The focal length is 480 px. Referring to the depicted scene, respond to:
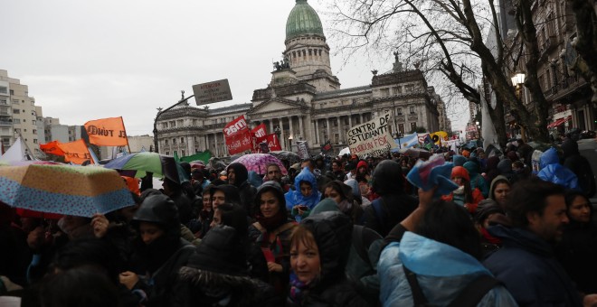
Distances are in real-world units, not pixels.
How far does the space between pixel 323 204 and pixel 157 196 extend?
1.35 m

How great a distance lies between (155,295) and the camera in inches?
117

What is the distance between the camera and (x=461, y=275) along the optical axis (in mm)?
2104

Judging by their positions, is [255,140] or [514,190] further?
[255,140]

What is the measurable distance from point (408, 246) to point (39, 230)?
337 cm

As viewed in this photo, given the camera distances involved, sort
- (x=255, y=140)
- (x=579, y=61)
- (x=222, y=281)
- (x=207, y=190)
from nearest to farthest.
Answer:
(x=222, y=281) → (x=207, y=190) → (x=579, y=61) → (x=255, y=140)

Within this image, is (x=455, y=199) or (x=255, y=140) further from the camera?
(x=255, y=140)

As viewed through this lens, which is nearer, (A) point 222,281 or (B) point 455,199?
(A) point 222,281

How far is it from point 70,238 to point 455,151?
94.6 ft

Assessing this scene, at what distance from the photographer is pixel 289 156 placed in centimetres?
2083

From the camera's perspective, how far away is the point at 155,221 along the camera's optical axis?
3172mm

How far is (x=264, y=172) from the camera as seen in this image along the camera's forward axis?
10.5 meters

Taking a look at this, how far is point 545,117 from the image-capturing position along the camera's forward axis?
480 inches

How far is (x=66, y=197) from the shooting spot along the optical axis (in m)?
3.75

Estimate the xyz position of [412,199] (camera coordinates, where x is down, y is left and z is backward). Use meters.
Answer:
(0.40, -0.99, -4.20)

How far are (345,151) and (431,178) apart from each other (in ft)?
87.0

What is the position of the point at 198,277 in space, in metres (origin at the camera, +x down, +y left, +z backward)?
(0.68, 0.55, -2.64)

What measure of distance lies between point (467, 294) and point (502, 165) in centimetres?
746

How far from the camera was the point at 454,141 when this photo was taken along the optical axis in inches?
1435

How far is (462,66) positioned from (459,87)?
3.26 m

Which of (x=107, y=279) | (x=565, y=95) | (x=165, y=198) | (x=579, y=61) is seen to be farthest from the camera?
(x=565, y=95)

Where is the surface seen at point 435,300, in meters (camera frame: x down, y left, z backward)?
(0.65, -0.61, -2.14)

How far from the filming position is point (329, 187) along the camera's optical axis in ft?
16.3
